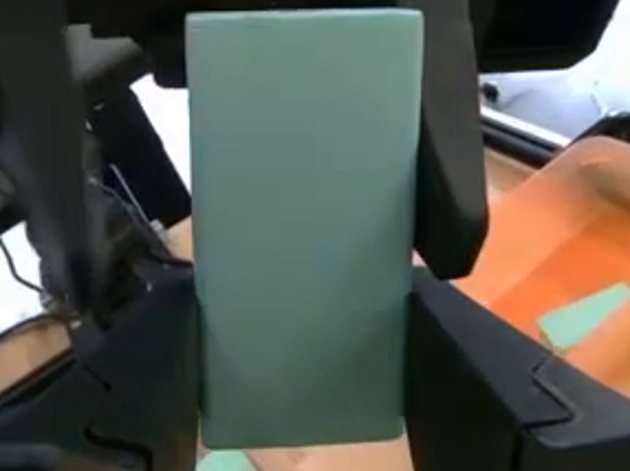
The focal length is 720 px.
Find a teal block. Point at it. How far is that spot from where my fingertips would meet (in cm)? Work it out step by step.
Where the fingertips would meet: pixel (292, 301), depth ≈ 10.9 cm
Teal block: pixel (302, 225), depth ≈ 9.5 cm
Forward = object depth − fingertip depth = 9.5 − 10.9 = -1.4 cm
Right of the fingertips ≈ 0.0 cm
Down from the fingertips ≈ -1.2 cm
Total distance = √(forward² + right² + down²) = √((-1.4)² + 0.0² + (-1.2)²) = 1.8 cm
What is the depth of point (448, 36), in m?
0.11
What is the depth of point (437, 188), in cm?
9.4
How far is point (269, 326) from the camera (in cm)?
9.8
